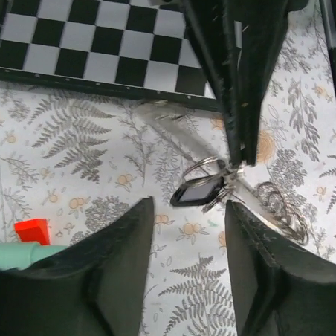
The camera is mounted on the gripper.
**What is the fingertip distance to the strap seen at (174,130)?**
Distance from the claw tips to the strap seen at (174,130) is estimated at 24.6cm.

